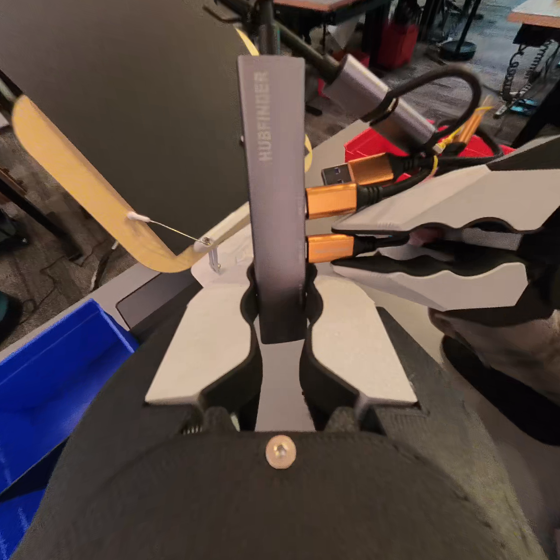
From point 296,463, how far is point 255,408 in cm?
36.2

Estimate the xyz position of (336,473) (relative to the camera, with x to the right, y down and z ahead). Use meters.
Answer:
(0.011, 0.037, 0.045)

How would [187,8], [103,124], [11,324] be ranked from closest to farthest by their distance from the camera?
1. [103,124]
2. [187,8]
3. [11,324]

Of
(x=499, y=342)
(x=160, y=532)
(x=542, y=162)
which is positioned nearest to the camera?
(x=160, y=532)

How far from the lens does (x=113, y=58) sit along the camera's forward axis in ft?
0.997

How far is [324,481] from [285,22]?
3290 mm

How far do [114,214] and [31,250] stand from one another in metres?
1.979

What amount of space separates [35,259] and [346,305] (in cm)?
218.9

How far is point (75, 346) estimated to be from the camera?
39.8cm

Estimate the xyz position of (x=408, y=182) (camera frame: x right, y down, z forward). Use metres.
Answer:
(0.055, -0.042, 0.105)

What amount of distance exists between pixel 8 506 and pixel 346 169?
1.629 feet

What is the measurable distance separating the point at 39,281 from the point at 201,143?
5.842 ft

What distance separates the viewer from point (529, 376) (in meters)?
0.272

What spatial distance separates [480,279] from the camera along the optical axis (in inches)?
4.48

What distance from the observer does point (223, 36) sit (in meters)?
0.360

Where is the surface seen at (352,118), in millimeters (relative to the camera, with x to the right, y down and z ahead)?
(674, -1486, 2263)

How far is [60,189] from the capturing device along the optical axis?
6.486 ft

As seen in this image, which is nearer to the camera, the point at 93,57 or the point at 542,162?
the point at 542,162

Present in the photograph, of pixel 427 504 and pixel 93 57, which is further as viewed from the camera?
pixel 93 57

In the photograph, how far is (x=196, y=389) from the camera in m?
0.064

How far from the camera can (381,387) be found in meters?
0.064

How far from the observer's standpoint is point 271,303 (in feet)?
0.351

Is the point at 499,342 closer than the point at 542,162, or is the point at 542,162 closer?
the point at 542,162
